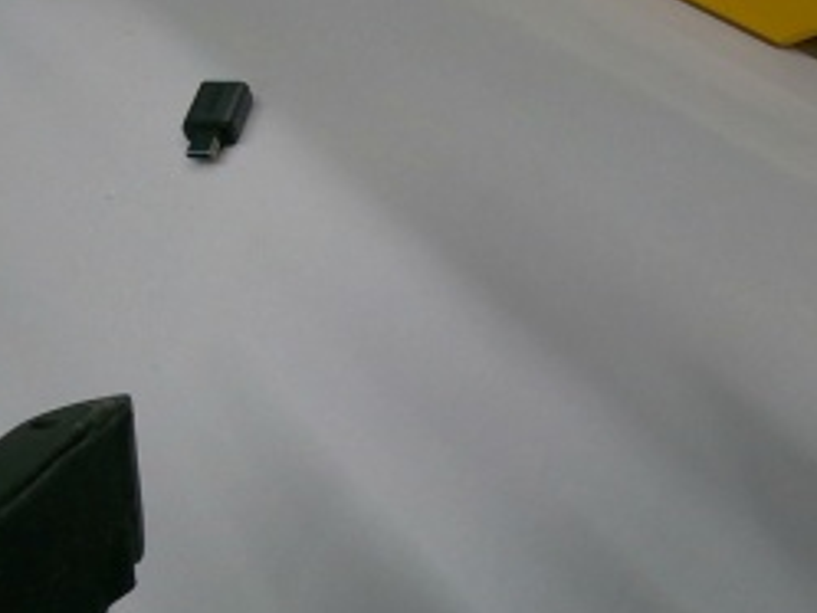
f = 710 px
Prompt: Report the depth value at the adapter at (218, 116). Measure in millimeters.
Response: Approximately 192 millimeters.

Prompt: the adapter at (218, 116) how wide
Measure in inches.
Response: I'd estimate 0.6 inches.

